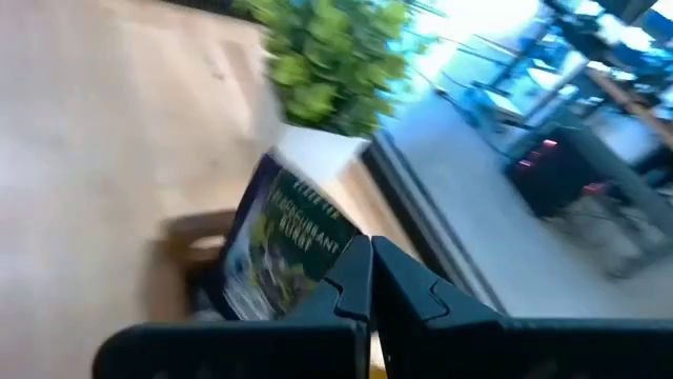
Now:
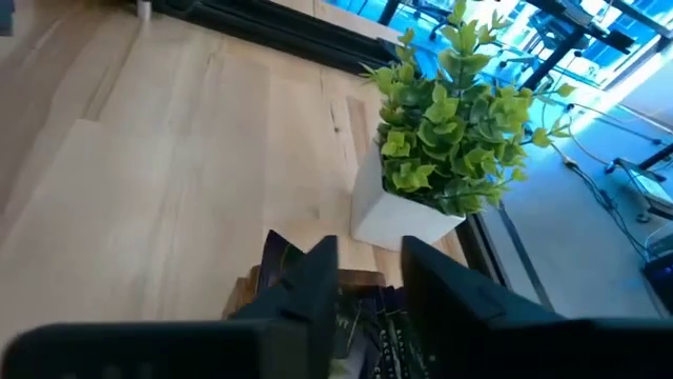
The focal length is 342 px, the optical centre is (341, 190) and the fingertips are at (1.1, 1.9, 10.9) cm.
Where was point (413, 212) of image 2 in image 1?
[318, 141]
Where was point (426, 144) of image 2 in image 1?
[319, 66]
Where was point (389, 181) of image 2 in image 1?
[291, 113]
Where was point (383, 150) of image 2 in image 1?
[278, 79]
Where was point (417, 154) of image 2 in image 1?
[314, 77]
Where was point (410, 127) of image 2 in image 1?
[300, 51]
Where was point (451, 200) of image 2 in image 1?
[350, 121]
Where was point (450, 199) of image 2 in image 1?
[349, 120]
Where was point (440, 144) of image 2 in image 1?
[332, 64]
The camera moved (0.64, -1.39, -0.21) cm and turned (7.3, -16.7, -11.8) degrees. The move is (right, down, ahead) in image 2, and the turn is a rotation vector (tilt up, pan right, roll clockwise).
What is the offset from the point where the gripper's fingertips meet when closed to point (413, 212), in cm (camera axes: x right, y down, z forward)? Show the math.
Match in image 1: (318, 141)
Lens distortion: small
Corrected for the turn = (318, 141) rotated by (-7.3, 16.7, 11.8) degrees = (424, 191)
Disparity in y = 191 − 212 = -21 px
Pixels from centre = 191 − 190 = 1 px
Depth = (focal length × move down − pixels from centre × move ahead) ÷ disparity = (342 × (-1.39) − 1 × (-0.21)) ÷ (-21) = (-475.38 − (-0.21)) ÷ (-21) = -475.17 ÷ (-21) = 22.6 cm
Right of the camera = (x − centre x) × depth ÷ focal length = (413 − 341) × 22.6 ÷ 342 = 4.8 cm
Down from the camera = (y − centre y) × depth ÷ focal length = (212 − 190) × 22.6 ÷ 342 = 1.5 cm
Offset = (right, down, depth) − fingertips = (4.8, 1.5, 22.6) − (1.1, 1.9, 10.9) = (3.7, -0.4, 11.7) cm
Between the fingers? no
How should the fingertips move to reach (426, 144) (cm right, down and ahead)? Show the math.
Match in image 1: (319, 66)
Lens distortion: small
Corrected for the turn = (319, 66) rotated by (-7.3, 16.7, 11.8) degrees = (440, 119)
Disparity in y = 119 − 144 = -25 px
Pixels from centre = 119 − 190 = -71 px
Depth = (focal length × move down − pixels from centre × move ahead) ÷ disparity = (342 × (-1.39) − (-71) × (-0.21)) ÷ (-25) = (-475.38 − 14.91) ÷ (-25) = -490.29 ÷ (-25) = 19.6 cm
Right of the camera = (x − centre x) × depth ÷ focal length = (426 − 341) × 19.6 ÷ 342 = 4.9 cm
Down from the camera = (y − centre y) × depth ÷ focal length = (144 − 190) × 19.6 ÷ 342 = -2.6 cm
Offset = (right, down, depth) − fingertips = (4.9, -2.6, 19.6) − (1.1, 1.9, 10.9) = (3.8, -4.5, 8.7) cm
Between the fingers? no
